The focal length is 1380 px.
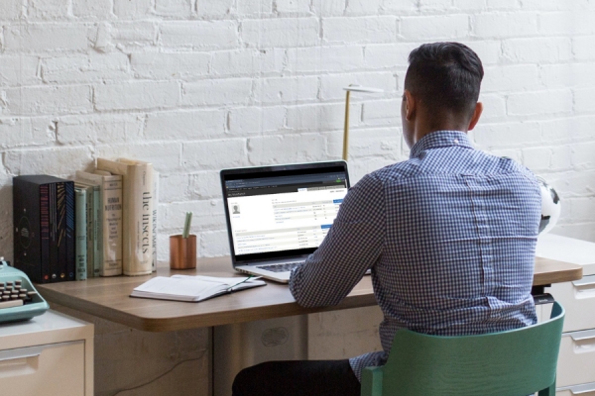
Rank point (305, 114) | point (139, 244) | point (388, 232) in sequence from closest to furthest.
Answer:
point (388, 232) < point (139, 244) < point (305, 114)

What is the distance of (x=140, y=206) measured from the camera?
356 cm

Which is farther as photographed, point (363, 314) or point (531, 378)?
point (363, 314)

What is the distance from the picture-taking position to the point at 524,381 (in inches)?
111

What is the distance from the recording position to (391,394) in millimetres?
2811

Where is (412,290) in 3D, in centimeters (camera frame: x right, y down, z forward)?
(24, 19, 284)

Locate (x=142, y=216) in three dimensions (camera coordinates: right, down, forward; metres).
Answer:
(-0.40, 0.05, 3.57)

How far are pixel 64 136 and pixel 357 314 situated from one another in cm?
134

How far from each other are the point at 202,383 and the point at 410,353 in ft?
5.27

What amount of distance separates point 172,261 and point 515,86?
5.11ft

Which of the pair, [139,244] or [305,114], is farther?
[305,114]

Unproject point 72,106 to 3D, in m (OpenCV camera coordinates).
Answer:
(-0.60, -0.24, 3.68)

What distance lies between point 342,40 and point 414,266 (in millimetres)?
1588

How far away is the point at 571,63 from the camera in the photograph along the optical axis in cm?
491

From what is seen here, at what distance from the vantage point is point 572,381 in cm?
416

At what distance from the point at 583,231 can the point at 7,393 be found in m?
2.82

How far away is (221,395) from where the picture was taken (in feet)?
12.5

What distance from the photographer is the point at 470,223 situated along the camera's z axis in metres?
2.84

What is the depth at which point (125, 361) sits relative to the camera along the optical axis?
3.98 metres

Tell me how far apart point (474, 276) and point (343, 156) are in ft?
4.83

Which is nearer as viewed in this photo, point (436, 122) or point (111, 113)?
point (436, 122)

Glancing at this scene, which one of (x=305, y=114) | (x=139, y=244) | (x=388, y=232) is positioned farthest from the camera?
(x=305, y=114)

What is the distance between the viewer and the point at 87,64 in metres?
3.69
